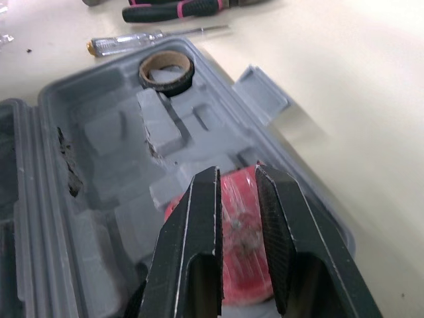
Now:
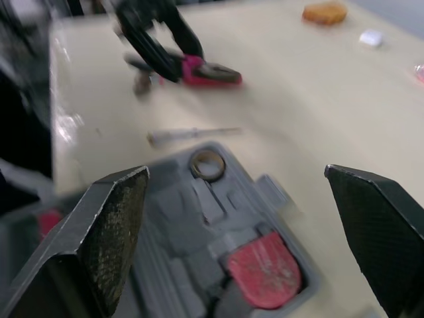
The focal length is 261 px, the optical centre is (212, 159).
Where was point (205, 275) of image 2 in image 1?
[140, 238]
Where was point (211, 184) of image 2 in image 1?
[169, 97]
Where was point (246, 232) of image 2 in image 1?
[216, 161]
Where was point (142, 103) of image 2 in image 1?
[95, 12]
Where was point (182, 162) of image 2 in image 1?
[129, 71]
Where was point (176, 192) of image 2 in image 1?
[116, 114]
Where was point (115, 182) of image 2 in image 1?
on the gripper
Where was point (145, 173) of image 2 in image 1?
on the gripper
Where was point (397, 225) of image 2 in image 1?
on the gripper
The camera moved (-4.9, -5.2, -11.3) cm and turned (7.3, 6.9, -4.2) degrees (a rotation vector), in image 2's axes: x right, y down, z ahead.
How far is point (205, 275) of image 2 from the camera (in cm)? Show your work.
Match in image 1: (140, 238)
Lens distortion: small
Corrected for the turn = (140, 238) rotated by (-7.3, -6.9, 4.2) degrees = (93, 273)
Disparity in x = 93 - 205 = -112 px
Pixels from centre = 93 - 212 = -119 px
Depth = (focal length * move right - pixels from centre * move ahead) / disparity = (261 * (-4.9) - (-119) * (-11.3)) / (-112) = (-1278.9 - 1344.7) / (-112) = -2623.6 / (-112) = 23.4 cm
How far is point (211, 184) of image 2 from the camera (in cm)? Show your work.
Match in image 1: (169, 97)
Lens distortion: small
Corrected for the turn = (169, 97) rotated by (-7.3, -6.9, 4.2) degrees = (141, 126)
Disparity in x = 141 - 211 = -70 px
Pixels from centre = 141 - 212 = -71 px
Depth = (focal length * move right - pixels from centre * move ahead) / disparity = (261 * (-4.9) - (-71) * (-11.3)) / (-70) = (-1278.9 - 802.3) / (-70) = -2081.2 / (-70) = 29.7 cm
